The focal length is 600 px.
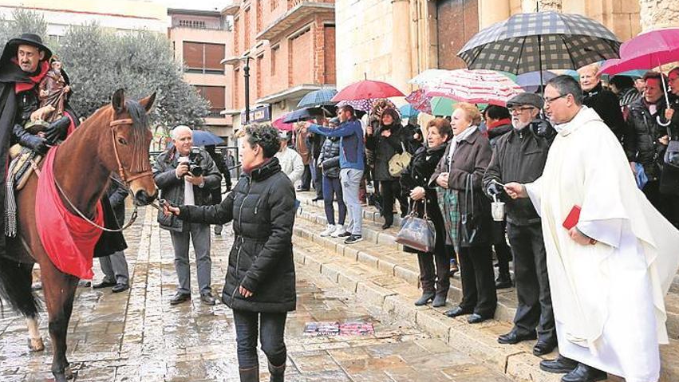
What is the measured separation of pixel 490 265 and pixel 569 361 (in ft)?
4.30

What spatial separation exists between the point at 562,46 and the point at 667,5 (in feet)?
4.87

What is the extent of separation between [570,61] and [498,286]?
8.22 ft

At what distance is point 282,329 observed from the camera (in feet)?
12.7

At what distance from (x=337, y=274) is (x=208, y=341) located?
2.83 metres

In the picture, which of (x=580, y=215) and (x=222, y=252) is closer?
(x=580, y=215)

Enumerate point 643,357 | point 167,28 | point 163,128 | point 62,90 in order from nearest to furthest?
point 643,357 < point 62,90 < point 163,128 < point 167,28

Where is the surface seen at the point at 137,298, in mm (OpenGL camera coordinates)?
(-2488, -1327, -7316)

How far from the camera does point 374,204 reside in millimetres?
11771

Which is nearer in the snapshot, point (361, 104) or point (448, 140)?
point (448, 140)

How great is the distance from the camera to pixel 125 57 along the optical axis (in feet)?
100

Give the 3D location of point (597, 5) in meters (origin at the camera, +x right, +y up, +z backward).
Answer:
(3.85, 2.78, -8.93)

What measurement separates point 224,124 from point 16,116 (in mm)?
44663

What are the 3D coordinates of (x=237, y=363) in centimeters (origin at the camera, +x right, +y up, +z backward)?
(-85, -143, -493)

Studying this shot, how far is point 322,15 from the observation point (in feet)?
82.3

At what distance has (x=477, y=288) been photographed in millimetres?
5598

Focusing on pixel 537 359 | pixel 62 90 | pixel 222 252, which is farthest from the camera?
pixel 222 252

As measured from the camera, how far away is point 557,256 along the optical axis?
13.5 feet

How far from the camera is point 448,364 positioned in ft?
16.2

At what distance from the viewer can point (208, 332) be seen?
5852 mm

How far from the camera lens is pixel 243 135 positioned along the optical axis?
4.00m

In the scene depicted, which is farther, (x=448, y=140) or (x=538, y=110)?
(x=448, y=140)

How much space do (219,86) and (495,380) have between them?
47.7 m
